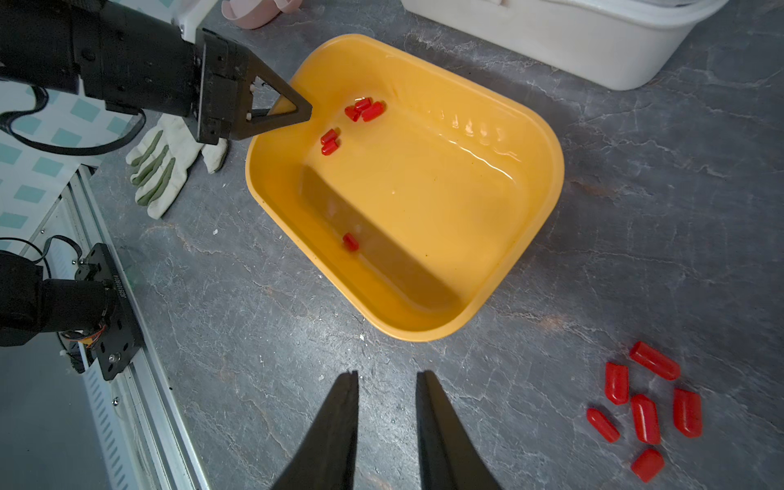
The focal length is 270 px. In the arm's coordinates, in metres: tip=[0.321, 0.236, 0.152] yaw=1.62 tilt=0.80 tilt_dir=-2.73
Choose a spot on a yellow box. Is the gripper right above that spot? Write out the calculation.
Yellow box: at (439, 181)
Spot straight below the gripper: (447, 350)
Error right in the image ≈ 0.001 m
Error up in the image ≈ 0.137 m
Image right, in the arm's axes = (cos(yaw), sin(yaw)) = (cos(1.62), sin(1.62)) = (-0.049, 0.999)
Image up, in the arm's axes = (-sin(yaw), cos(yaw)) = (-0.999, -0.049)
Move = error right × image right + error up × image up = 0.001 × (-0.049, 0.999) + 0.137 × (-0.999, -0.049) = (-0.137, -0.006) m
New position = tip + move = (0.321, 0.236) + (-0.137, -0.006) = (0.184, 0.230) m
Length of the move = √((-0.137)² + (-0.006)²) = 0.137 m
Lined up (within 0.02 m)? 0.137 ≥ 0.02, so no
